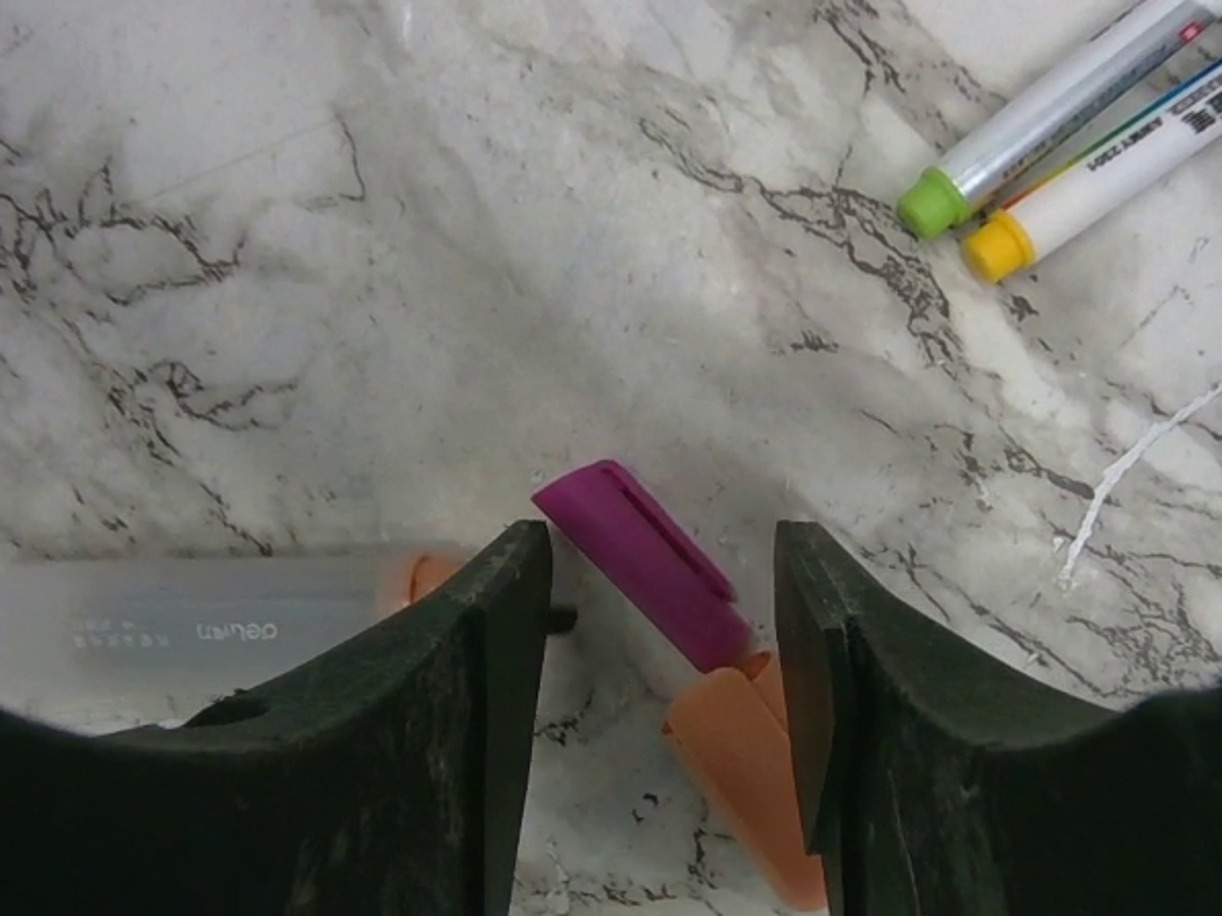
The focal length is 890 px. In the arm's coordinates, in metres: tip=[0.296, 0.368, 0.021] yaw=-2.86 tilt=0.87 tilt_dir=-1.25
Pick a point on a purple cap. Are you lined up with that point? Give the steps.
Purple cap: at (598, 504)
Where the gripper would land, going straight down: (664, 537)
Offset right in the image ≈ -0.011 m
Offset up in the image ≈ 0.005 m
Image right, in the arm's axes = (cos(yaw), sin(yaw)) = (cos(-2.86), sin(-2.86)) = (-0.961, -0.278)
Image up, in the arm's axes = (-sin(yaw), cos(yaw)) = (0.278, -0.961)
Move = offset right * image right + offset up * image up = -0.011 * (-0.961, -0.278) + 0.005 * (0.278, -0.961) = (0.012, -0.002) m
Goal = tip + move = (0.296, 0.368) + (0.012, -0.002) = (0.308, 0.366) m
Distance to move = sqrt(0.012^2 + (-0.002)^2) = 0.012 m
Lined up (within 0.02 m)? 0.012 < 0.02, so yes
